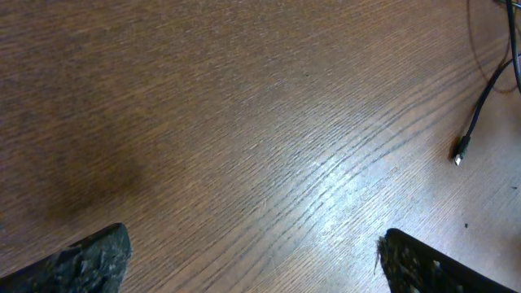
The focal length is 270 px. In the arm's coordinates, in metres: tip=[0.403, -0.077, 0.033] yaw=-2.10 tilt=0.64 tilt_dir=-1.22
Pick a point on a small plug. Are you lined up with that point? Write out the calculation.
Small plug: pixel (466, 139)
Where the gripper would land if lowered vertically: (221, 213)
Gap right in the image ≈ 0.228 m
Gap up in the image ≈ 0.046 m
Image right, in the arm's axes = (cos(yaw), sin(yaw)) = (cos(-2.10), sin(-2.10)) = (-0.505, -0.863)
Image up, in the arm's axes = (-sin(yaw), cos(yaw)) = (0.863, -0.505)
Move = gap right × image right + gap up × image up = 0.228 × (-0.505, -0.863) + 0.046 × (0.863, -0.505) = (-0.075, -0.220) m
New position = tip + move = (0.403, -0.077) + (-0.075, -0.220) = (0.328, -0.297) m
Length of the move = √((-0.075)² + (-0.220)²) = 0.232 m
Lined up (within 0.02 m)? 0.232 ≥ 0.02, so no
